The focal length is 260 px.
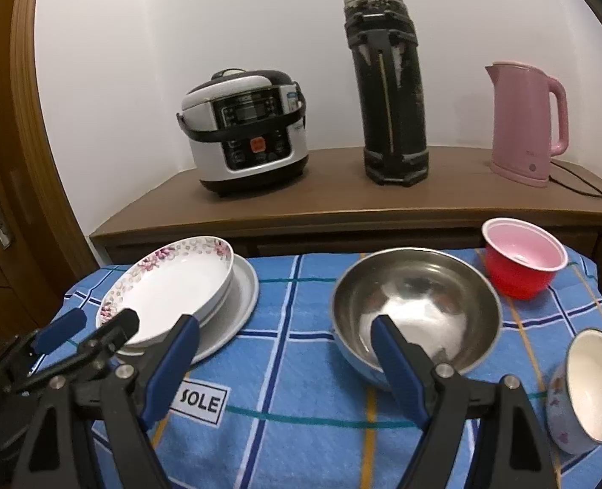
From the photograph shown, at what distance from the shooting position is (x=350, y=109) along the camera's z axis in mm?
598

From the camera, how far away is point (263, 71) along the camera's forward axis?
339 millimetres

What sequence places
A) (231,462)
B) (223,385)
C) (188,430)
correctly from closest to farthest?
(231,462) → (188,430) → (223,385)

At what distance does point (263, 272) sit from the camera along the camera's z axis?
0.312m

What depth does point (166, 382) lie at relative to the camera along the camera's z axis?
7.1cm

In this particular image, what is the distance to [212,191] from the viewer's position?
0.436 meters

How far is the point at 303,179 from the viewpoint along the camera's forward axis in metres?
0.452

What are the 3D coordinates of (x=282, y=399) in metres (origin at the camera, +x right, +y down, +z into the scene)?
(-0.012, 0.116, 0.170)

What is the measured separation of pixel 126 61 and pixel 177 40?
0.167 m

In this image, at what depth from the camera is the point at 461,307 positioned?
17.6 centimetres

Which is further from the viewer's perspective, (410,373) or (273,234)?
(273,234)

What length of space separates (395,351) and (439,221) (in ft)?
0.890

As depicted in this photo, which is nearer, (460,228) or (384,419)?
(384,419)

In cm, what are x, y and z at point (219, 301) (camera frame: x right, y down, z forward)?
(-7.3, 5.2, 22.3)

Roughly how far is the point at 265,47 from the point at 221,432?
2.479ft

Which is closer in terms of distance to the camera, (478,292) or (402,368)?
(402,368)

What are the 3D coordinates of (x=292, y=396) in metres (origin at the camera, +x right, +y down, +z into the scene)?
(-0.005, 0.114, 0.171)

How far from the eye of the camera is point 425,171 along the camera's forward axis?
15.07 inches

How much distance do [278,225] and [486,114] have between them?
2.215 ft

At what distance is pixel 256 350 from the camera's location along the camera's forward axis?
0.214 metres

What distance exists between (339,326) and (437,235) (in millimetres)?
230

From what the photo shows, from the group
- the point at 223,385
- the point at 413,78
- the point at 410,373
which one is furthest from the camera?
the point at 413,78

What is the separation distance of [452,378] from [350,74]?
678mm
